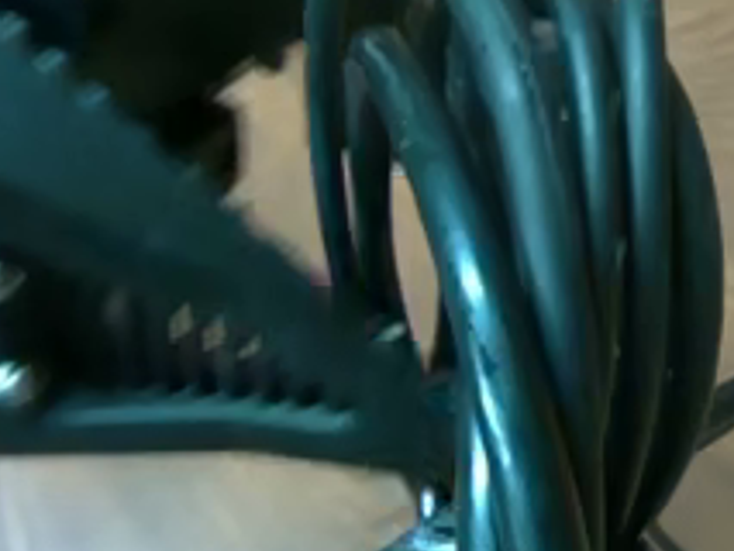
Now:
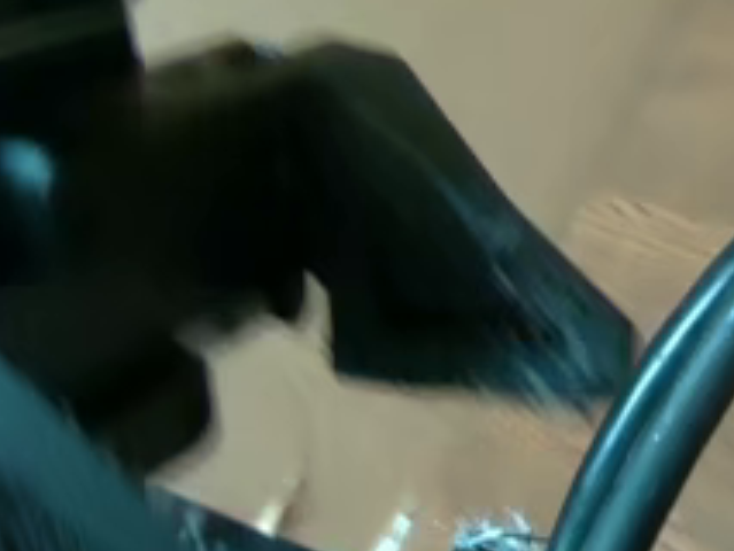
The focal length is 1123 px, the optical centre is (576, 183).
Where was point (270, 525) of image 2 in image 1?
out of view
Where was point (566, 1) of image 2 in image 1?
out of view
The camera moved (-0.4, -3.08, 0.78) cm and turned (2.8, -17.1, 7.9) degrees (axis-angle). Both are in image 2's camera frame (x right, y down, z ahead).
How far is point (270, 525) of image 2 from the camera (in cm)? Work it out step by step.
Same point in image 1: out of view, so can't triangulate
Depth by eye ≈ 89.0 cm
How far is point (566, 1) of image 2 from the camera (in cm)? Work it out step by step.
Same point in image 1: out of view, so can't triangulate
Depth by eye ≈ 95.3 cm
